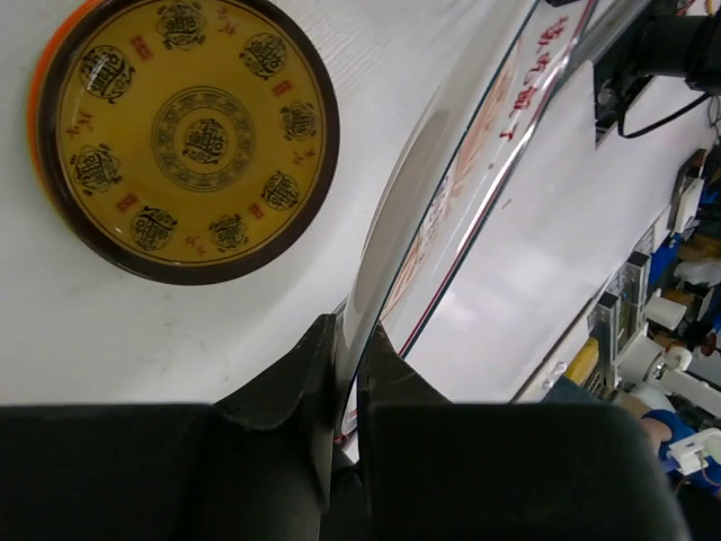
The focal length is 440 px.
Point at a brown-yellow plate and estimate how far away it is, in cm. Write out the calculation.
Location: (184, 117)
Edge pixels: (30, 142), (338, 142)
Apparent size = 338 - 30 = 308 px
Real size ≈ 15.0 cm
Depth = focal length · real size / apparent size = 440 · 15.0 / 308 = 21.4 cm
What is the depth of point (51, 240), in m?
0.222
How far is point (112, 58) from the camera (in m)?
0.187
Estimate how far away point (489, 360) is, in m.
0.638
